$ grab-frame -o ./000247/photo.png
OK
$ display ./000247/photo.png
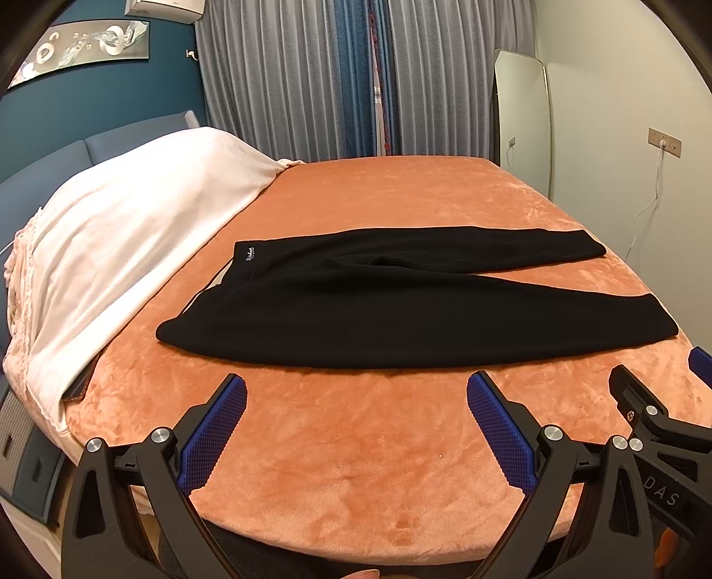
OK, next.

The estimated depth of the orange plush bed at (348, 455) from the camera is 234 mm.
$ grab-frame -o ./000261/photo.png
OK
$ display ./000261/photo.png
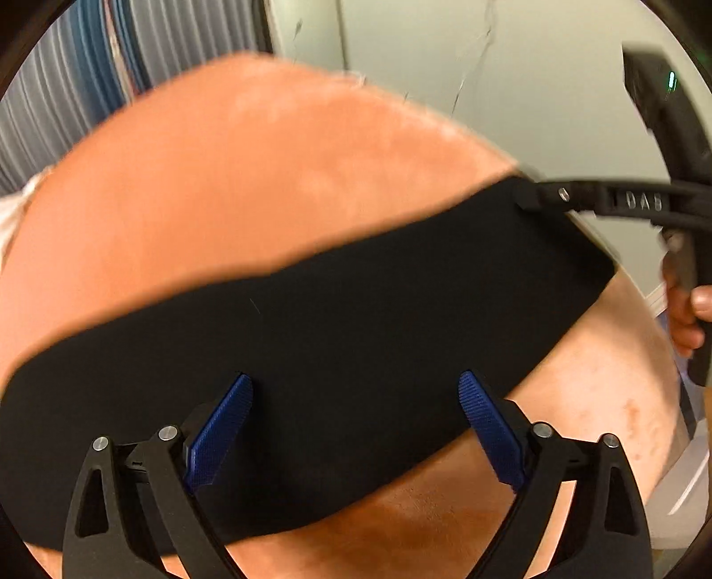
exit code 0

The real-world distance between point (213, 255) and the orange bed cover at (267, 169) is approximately 112 mm.
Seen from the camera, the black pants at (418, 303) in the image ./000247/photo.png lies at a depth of 392 mm.
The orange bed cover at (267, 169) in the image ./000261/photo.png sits 249 mm from the camera.
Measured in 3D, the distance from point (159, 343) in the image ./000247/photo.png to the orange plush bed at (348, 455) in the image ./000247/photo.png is 371 mm.
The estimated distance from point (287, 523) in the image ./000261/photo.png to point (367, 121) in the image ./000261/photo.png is 392 mm.
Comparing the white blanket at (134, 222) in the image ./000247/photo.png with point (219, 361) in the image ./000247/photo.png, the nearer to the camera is point (219, 361) in the image ./000247/photo.png.
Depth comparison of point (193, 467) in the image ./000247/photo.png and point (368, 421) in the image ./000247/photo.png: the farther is point (368, 421) in the image ./000247/photo.png.
